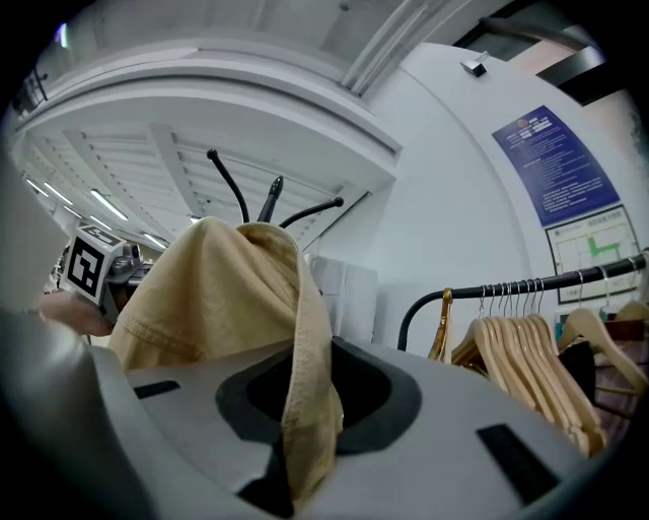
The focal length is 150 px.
Input: Distance of pixel [332, 124] from the lens? Report lengths in millimeters. Leave out the unit.
Output: 783
Input: Where along the depth axis is pixel [349, 257], counting from the camera? Report lengths in millimeters. Leave out the unit.
Output: 1230
Input: Which lies at the greater depth: pixel [314, 138] or pixel [327, 166]?
Output: pixel [327, 166]
Input: How far does the camera sit from pixel [388, 158]? Report lengths in millimeters. Leave out the unit.
Output: 941
Input: Please tell me whether pixel [311, 267] or pixel [339, 246] is farther from the camera.
Output: pixel [339, 246]
Input: Distance of pixel [327, 166] relative to pixel [339, 246]? Report lengths in millimeters. Leave out the unit.
Output: 730
